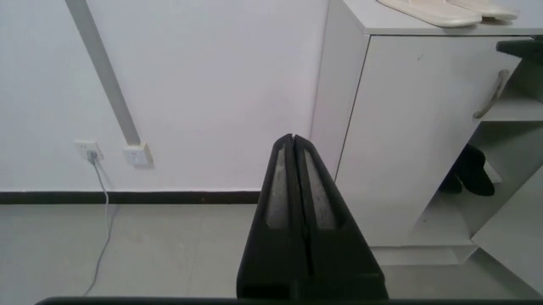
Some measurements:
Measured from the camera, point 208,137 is 27.6 in away.
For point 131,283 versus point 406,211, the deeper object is point 131,283.
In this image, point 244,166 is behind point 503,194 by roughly 7.4 in.
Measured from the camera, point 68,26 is 20.7 in away.
